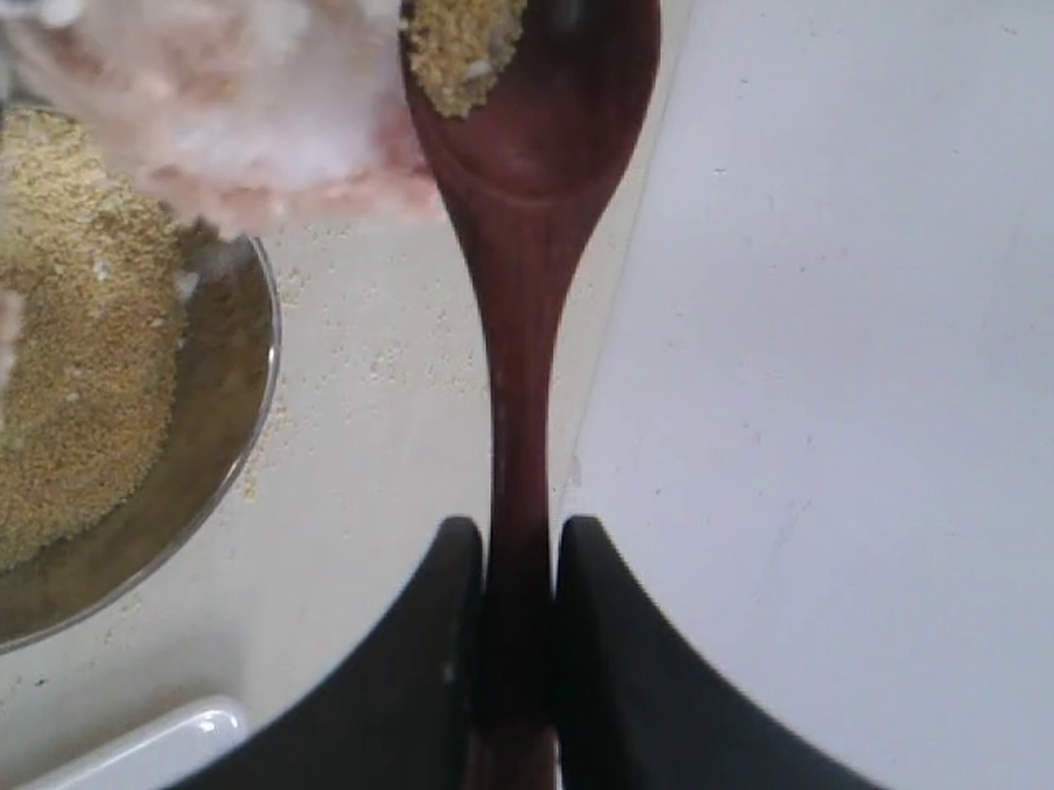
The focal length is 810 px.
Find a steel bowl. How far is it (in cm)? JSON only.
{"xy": [228, 354], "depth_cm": 24.6}
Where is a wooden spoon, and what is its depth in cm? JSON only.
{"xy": [529, 171], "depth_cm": 10.9}
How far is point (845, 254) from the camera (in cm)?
45.4
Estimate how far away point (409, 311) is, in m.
0.378
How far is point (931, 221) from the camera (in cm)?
42.8
